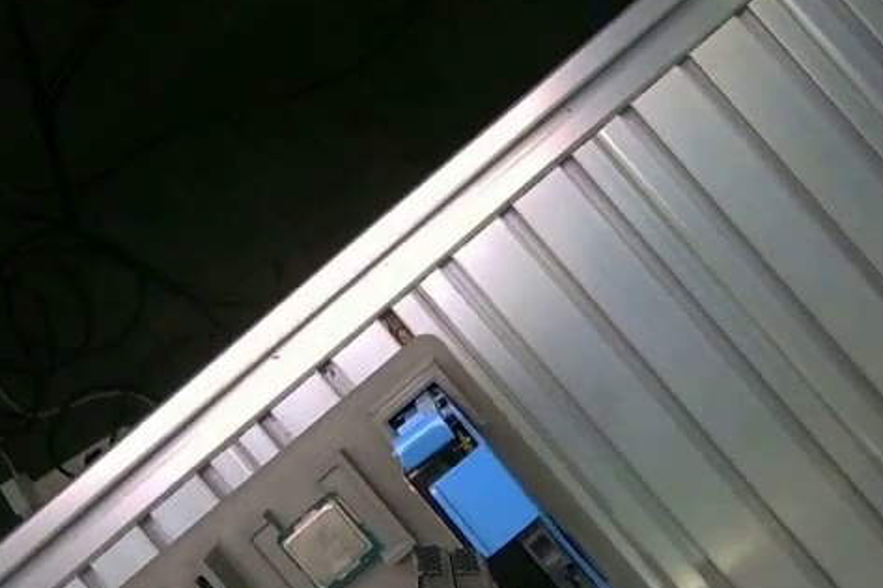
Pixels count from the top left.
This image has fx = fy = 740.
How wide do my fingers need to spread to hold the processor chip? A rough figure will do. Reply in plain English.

35mm wide.

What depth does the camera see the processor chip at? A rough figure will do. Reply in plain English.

Its depth is about 347mm.

